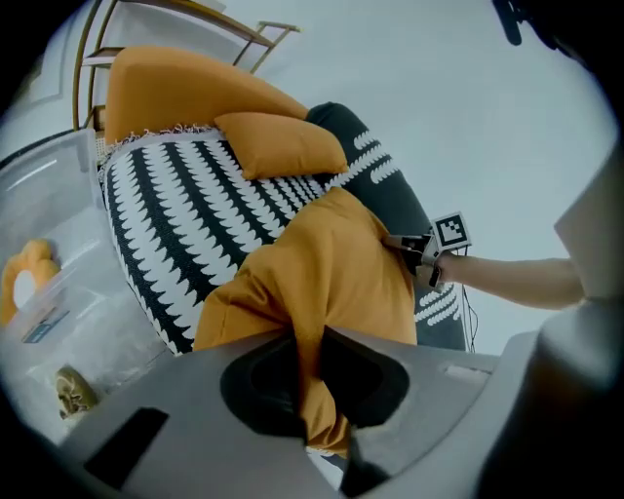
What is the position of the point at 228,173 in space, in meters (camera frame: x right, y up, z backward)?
(-0.165, 0.151, -0.251)

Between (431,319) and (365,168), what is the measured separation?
2.348 ft

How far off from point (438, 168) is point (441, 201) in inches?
4.98

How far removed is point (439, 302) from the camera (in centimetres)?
51.2

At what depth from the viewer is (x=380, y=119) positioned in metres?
0.42

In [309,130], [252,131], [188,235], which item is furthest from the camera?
[309,130]

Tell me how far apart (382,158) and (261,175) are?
0.43 meters

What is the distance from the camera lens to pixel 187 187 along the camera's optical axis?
18.7cm

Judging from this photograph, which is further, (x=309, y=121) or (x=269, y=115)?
(x=309, y=121)

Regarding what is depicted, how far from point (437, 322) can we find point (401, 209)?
56.4cm

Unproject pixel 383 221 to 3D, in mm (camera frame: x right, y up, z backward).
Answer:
(258, 101, -496)

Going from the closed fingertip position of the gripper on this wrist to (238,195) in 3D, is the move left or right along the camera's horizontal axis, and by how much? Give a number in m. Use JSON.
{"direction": "left", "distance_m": 0.144}

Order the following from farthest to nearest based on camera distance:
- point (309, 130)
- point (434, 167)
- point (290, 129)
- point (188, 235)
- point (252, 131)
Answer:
point (434, 167) → point (309, 130) → point (290, 129) → point (252, 131) → point (188, 235)

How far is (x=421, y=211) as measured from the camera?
18.18 inches

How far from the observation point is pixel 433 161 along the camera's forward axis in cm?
40.4

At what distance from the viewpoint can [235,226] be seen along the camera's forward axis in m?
0.22

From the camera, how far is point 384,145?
0.46 m

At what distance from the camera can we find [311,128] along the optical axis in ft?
1.08

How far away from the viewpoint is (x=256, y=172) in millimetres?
248

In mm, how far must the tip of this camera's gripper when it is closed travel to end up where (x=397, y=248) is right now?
292

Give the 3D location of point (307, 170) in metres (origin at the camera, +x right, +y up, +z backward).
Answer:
(-0.012, 0.210, -0.360)

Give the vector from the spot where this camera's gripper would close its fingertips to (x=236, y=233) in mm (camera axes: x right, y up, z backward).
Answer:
(-126, 79, -104)

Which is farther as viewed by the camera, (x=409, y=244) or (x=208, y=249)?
(x=409, y=244)

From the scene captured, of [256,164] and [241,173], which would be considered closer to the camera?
[256,164]

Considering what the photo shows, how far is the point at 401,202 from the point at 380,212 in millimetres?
87

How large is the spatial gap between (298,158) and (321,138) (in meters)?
0.12
